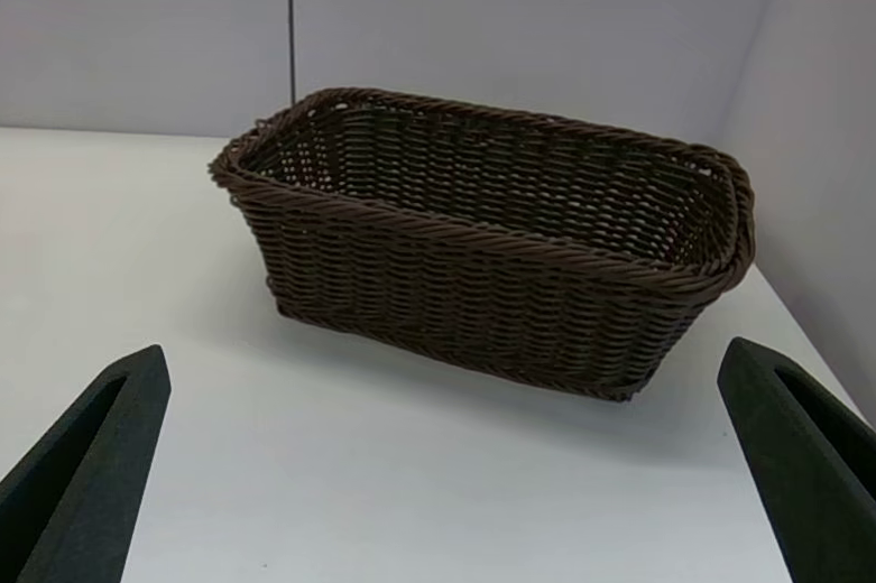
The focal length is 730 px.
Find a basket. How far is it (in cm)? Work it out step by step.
Pixel: (516, 241)
Opposite edges: (224, 187), (731, 287)
Size in the image = sqrt((731 - 224)^2 + (287 - 187)^2) = 517 px
Physical size: about 25.7 cm
Depth = focal length * physical size / size in the image = 730 * 25.7 / 517 = 36.3 cm
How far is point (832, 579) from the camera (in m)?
0.090
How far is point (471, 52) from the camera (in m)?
0.639
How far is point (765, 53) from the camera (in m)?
0.590
